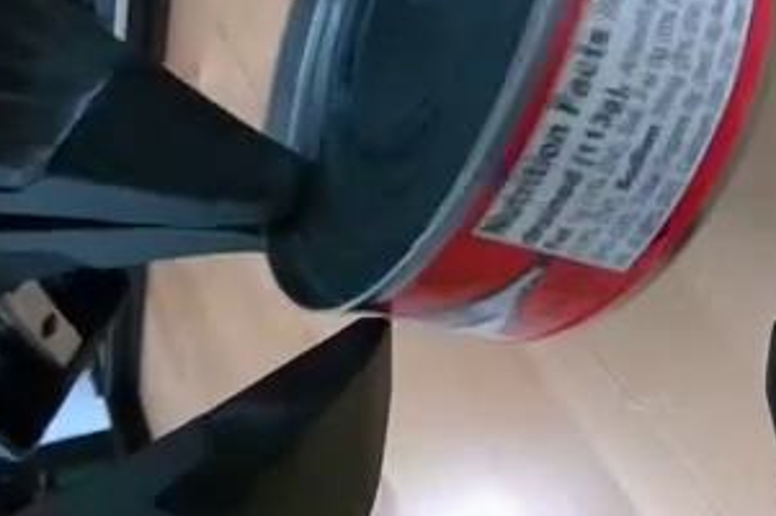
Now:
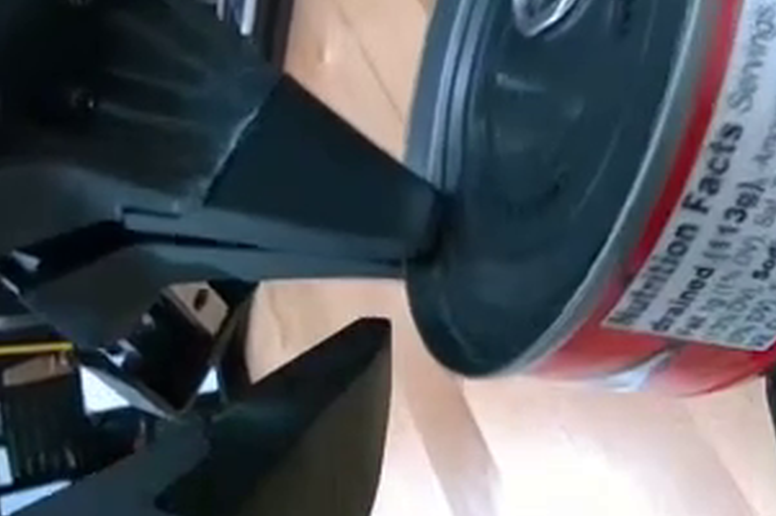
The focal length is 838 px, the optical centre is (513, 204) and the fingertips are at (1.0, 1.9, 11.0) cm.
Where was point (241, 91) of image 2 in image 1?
[86, 66]
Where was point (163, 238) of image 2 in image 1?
[2, 222]
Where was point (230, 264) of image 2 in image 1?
[79, 249]
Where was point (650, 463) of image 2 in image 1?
[560, 501]
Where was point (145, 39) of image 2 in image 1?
out of view
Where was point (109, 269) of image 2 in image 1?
out of view
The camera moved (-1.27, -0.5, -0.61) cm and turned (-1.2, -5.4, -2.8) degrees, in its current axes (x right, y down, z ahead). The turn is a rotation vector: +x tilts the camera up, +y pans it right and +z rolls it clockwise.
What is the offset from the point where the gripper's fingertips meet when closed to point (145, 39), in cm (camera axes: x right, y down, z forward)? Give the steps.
Match in image 1: out of view, so can't triangulate
Depth ≈ 14.6 cm
Right of the camera = (x − centre x) × depth / focal length = (145 − 513) × 14.6 / 838 = -6.4 cm
Down from the camera = (y − centre y) × depth / focal length = (39 − 204) × 14.6 / 838 = -2.9 cm
Offset = (right, down, depth) − fingertips = (-6.4, -2.9, 14.6) − (1.0, 1.9, 11.0) = (-7.4, -4.8, 3.6) cm
Between the fingers? no
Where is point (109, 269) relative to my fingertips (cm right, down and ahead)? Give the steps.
Match in image 1: out of view, so can't triangulate
Depth ≈ 15.3 cm
Right of the camera = (x − centre x) × depth / focal length = (109 − 513) × 15.3 / 838 = -7.4 cm
Down from the camera = (y − centre y) × depth / focal length = (269 − 204) × 15.3 / 838 = 1.2 cm
Offset = (right, down, depth) − fingertips = (-7.4, 1.2, 15.3) − (1.0, 1.9, 11.0) = (-8.4, -0.7, 4.3) cm
Between the fingers? no
